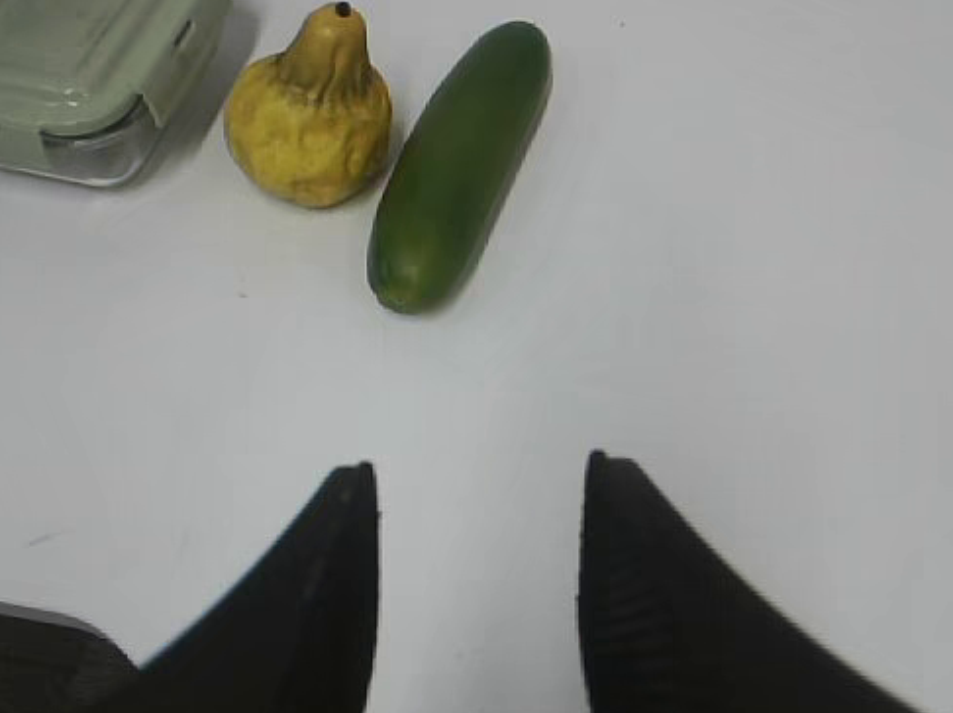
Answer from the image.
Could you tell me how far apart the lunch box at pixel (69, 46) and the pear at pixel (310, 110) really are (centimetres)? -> 10.6cm
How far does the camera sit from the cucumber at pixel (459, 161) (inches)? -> 16.0in
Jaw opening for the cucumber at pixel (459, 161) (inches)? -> 2.1in
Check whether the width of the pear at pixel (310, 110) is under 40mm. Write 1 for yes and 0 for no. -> 0
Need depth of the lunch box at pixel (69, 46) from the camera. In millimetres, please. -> 403mm
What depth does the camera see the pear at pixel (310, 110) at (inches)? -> 15.5in
